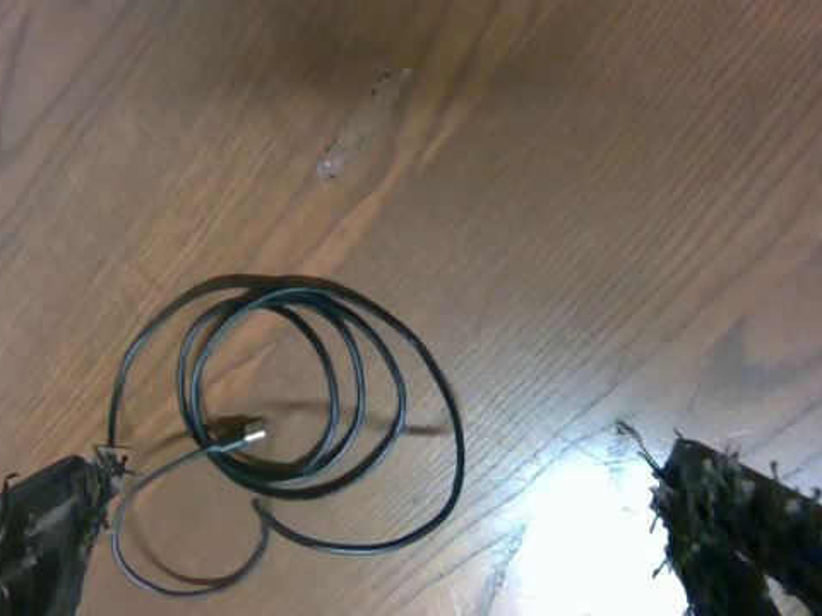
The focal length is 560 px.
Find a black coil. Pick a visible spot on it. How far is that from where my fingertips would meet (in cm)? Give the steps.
Where the fingertips would meet: pixel (365, 508), depth ≈ 9.5 cm
Black coil: pixel (278, 479), depth ≈ 34.7 cm
Forward = object depth − fingertip depth = 34.7 − 9.5 = 25.2 cm
Right of the fingertips ≈ -5.5 cm
Down from the fingertips ≈ 7.5 cm
Total distance = √(forward² + right² + down²) = √(25.2² + (-5.5)² + 7.5²) = 26.9 cm
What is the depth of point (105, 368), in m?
0.383
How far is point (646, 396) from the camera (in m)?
0.298
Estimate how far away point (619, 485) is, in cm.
30.5
